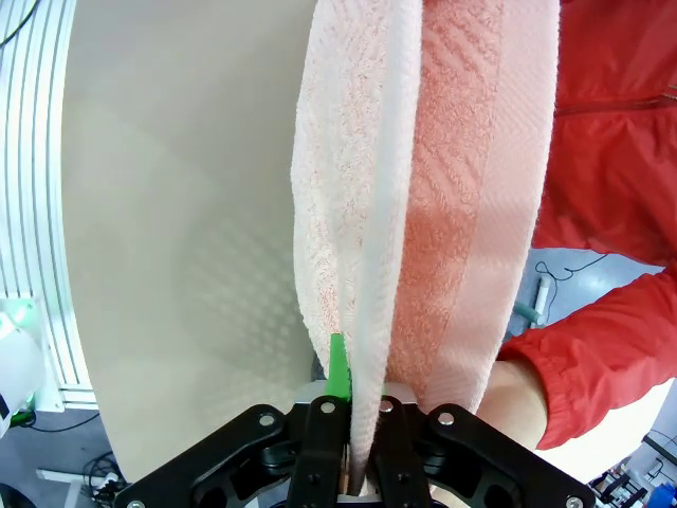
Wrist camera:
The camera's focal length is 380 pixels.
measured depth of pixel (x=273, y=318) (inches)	20.3
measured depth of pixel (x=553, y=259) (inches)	73.5
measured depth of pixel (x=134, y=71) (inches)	14.8
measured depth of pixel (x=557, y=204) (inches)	18.1
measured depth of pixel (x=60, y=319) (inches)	21.7
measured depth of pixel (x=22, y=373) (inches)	18.7
